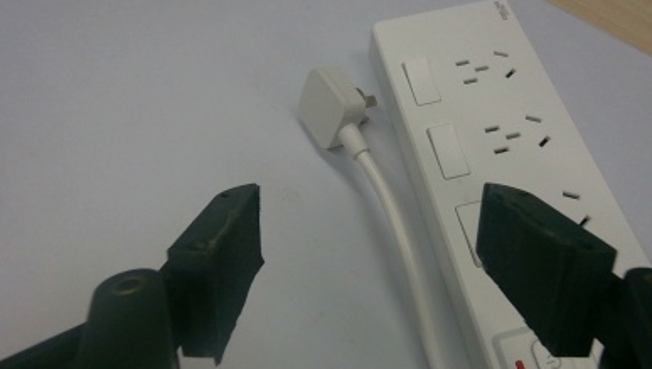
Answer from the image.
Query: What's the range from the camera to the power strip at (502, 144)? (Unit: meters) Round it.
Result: ~0.18 m.
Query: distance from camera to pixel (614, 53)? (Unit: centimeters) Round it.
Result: ~23 cm.
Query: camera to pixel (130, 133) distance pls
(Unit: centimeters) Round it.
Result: ~23 cm.
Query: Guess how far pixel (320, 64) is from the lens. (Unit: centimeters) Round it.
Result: ~24 cm.
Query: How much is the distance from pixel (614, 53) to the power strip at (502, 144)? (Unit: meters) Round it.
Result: ~0.12 m.
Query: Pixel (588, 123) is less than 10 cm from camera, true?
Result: No.
